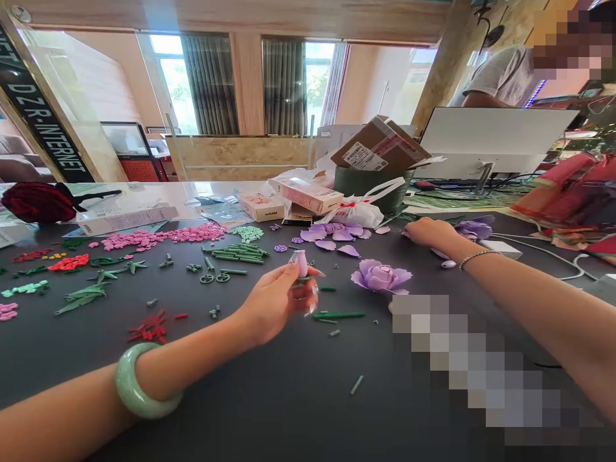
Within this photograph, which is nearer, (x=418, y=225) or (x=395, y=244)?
(x=418, y=225)

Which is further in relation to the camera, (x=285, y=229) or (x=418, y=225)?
(x=285, y=229)

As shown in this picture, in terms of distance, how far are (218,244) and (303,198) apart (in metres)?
0.272

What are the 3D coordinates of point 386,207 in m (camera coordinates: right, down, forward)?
(0.251, -0.099, 0.700)

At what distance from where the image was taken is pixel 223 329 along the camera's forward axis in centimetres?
18.2

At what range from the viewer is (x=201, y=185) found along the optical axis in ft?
24.016

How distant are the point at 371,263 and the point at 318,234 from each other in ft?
0.583

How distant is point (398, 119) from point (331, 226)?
12.075 feet

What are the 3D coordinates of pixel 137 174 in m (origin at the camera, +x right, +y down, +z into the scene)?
(-2.741, -1.221, 2.955)

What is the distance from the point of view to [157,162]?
10.157 feet

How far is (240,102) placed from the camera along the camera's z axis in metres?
2.077

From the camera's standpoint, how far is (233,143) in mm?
2259

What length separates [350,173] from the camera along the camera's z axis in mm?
718

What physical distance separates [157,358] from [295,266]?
167 millimetres

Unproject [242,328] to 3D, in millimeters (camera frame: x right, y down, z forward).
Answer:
(-63, 125, 188)

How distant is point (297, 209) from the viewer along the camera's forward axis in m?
0.649

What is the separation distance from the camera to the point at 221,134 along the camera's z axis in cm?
227.7

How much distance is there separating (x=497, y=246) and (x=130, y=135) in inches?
164.60

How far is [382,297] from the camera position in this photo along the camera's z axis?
13.06 inches

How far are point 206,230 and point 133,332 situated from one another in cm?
32.6
